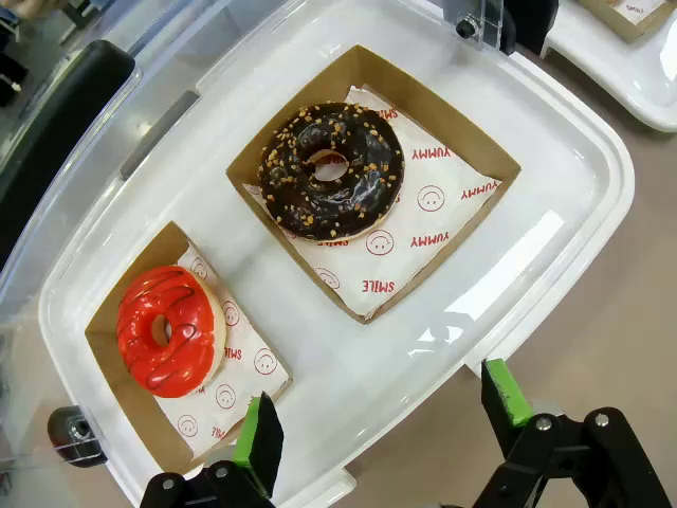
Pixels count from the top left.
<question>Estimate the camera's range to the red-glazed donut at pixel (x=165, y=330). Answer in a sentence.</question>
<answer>The camera is 24.7 centimetres from the red-glazed donut at pixel (x=165, y=330).</answer>
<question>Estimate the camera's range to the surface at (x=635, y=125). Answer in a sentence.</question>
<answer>The camera is 21.7 centimetres from the surface at (x=635, y=125).</answer>
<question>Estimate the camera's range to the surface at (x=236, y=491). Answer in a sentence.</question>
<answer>The camera is 8.3 centimetres from the surface at (x=236, y=491).</answer>
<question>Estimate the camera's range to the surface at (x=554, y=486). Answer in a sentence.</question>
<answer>The camera is 20.1 centimetres from the surface at (x=554, y=486).</answer>
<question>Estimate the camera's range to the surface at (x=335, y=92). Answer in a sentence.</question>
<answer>The camera is 25.1 centimetres from the surface at (x=335, y=92).</answer>
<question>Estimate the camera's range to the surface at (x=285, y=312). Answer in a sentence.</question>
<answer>The camera is 25.1 centimetres from the surface at (x=285, y=312).</answer>
